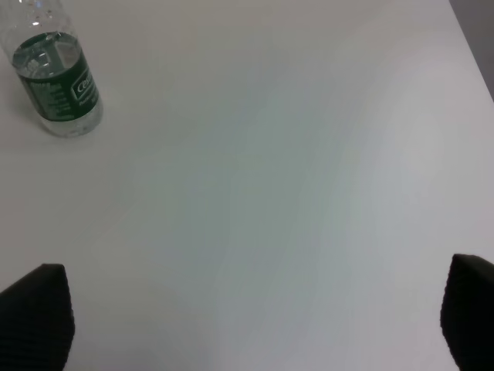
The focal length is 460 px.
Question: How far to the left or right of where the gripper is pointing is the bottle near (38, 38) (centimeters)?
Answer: left: 16.5 cm

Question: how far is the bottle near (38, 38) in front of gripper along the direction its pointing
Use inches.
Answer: 11.3 in

